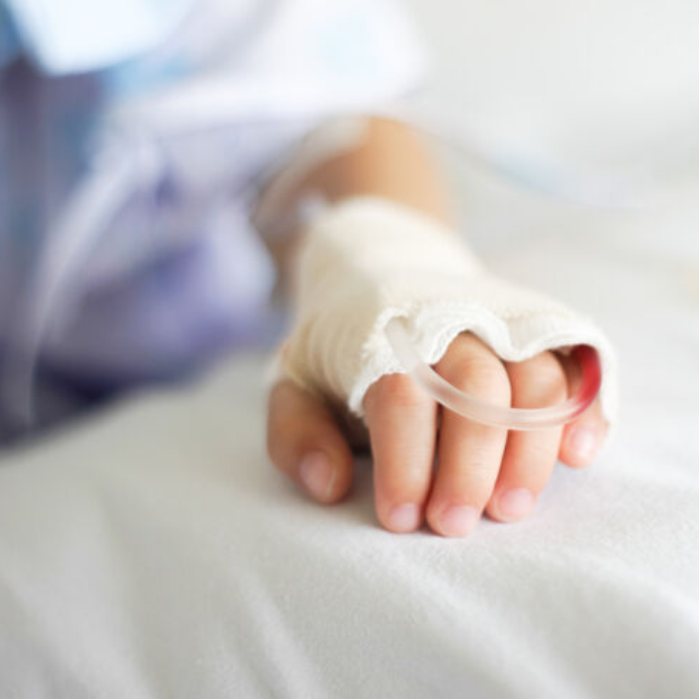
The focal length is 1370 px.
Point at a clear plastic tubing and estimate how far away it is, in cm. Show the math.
Position in the image: (491, 409)
Edge pixels: (397, 358), (587, 406)
Size in pixels = √((587 - 397)² + (406 - 358)²) = 196 px
Actual size ≈ 3.6 cm
Distance = focal length · actual size / size in pixels = 1370 · 3.6 / 196 = 25.2 cm
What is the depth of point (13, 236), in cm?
38.6
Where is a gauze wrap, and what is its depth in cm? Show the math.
Position in the image: (416, 288)
Edge pixels: (297, 285), (600, 331)
Size in pixels = √((600 - 297)² + (331 - 285)²) = 306 px
Actual size ≈ 6.3 cm
Distance = focal length · actual size / size in pixels = 1370 · 6.3 / 306 = 28.2 cm
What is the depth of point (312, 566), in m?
0.256
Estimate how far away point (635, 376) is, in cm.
31.6
